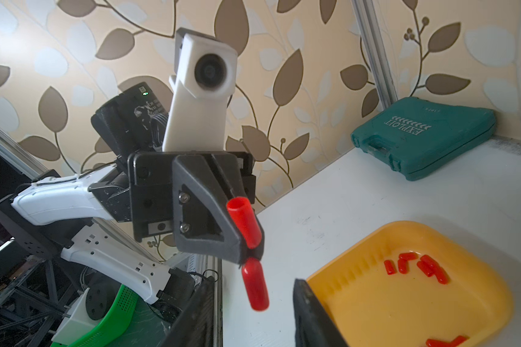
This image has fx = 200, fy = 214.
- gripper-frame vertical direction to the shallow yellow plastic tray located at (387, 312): down
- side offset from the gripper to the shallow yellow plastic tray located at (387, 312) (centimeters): right by 21.4
